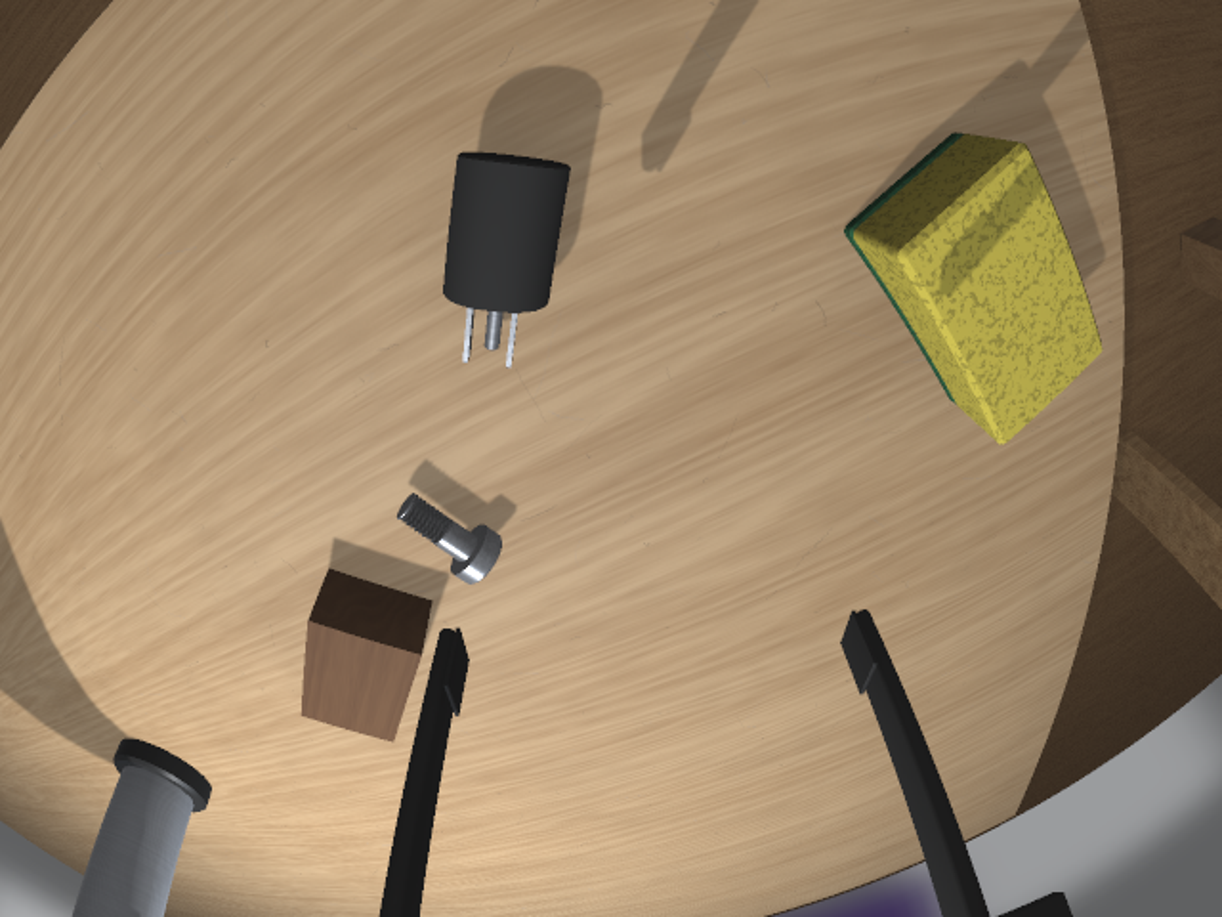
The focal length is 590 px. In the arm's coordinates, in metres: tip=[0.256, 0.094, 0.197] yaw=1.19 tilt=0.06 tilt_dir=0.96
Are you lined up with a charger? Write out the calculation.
Charger: pixel (503, 239)
Going straight down, the gripper lands at: (615, 404)
Offset right in the picture: about -0.030 m
Offset up in the picture: about 0.065 m
Picture right, in the arm's axes = (cos(yaw), sin(yaw)) = (cos(1.19), sin(1.19)) = (0.372, 0.928)
Picture up, in the arm's axes = (-sin(yaw), cos(yaw)) = (-0.928, 0.372)
Move = offset right * picture right + offset up * picture up = -0.030 * (0.372, 0.928) + 0.065 * (-0.928, 0.372) = (-0.071, -0.004) m
New position = tip + move = (0.256, 0.094) + (-0.071, -0.004) = (0.185, 0.090) m
Length of the move = sqrt((-0.071)^2 + (-0.004)^2) = 0.071 m
Lined up (within 0.02 m)? 0.071 >= 0.02, so no
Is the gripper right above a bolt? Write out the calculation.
Bolt: pixel (453, 539)
Going straight down, the gripper lands at: (615, 404)
Offset right in the picture: about -0.062 m
Offset up in the picture: about -0.043 m
Picture right, in the arm's axes = (cos(yaw), sin(yaw)) = (cos(1.19), sin(1.19)) = (0.372, 0.928)
Picture up, in the arm's axes = (-sin(yaw), cos(yaw)) = (-0.928, 0.372)
Move = offset right * picture right + offset up * picture up = -0.062 * (0.372, 0.928) + (-0.043) * (-0.928, 0.372) = (0.017, -0.074) m
New position = tip + move = (0.256, 0.094) + (0.017, -0.074) = (0.273, 0.020) m
Length of the move = sqrt(0.017^2 + (-0.074)^2) = 0.076 m
Lined up (within 0.02 m)? 0.076 >= 0.02, so no
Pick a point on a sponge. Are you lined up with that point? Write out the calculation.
Sponge: pixel (982, 277)
Going straight down, the gripper lands at: (615, 404)
Offset right in the picture: about 0.107 m
Offset up in the picture: about 0.058 m
Picture right, in the arm's axes = (cos(yaw), sin(yaw)) = (cos(1.19), sin(1.19)) = (0.372, 0.928)
Picture up, in the arm's axes = (-sin(yaw), cos(yaw)) = (-0.928, 0.372)
Move = offset right * picture right + offset up * picture up = 0.107 * (0.372, 0.928) + 0.058 * (-0.928, 0.372) = (-0.014, 0.121) m
New position = tip + move = (0.256, 0.094) + (-0.014, 0.121) = (0.242, 0.215) m
Length of the move = sqrt((-0.014)^2 + 0.121^2) = 0.122 m
Lined up (within 0.02 m)? 0.122 >= 0.02, so no
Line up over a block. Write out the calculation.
Block: pixel (361, 654)
Going straight down, the gripper lands at: (615, 404)
Offset right in the picture: about -0.109 m
Offset up in the picture: about -0.090 m
Picture right, in the arm's axes = (cos(yaw), sin(yaw)) = (cos(1.19), sin(1.19)) = (0.372, 0.928)
Picture up, in the arm's axes = (-sin(yaw), cos(yaw)) = (-0.928, 0.372)
Move = offset right * picture right + offset up * picture up = -0.109 * (0.372, 0.928) + (-0.090) * (-0.928, 0.372) = (0.043, -0.135) m
New position = tip + move = (0.256, 0.094) + (0.043, -0.135) = (0.299, -0.041) m
Length of the move = sqrt(0.043^2 + (-0.135)^2) = 0.142 m
Lined up before the move (within 0.02 m)? 0.142 >= 0.02, so no
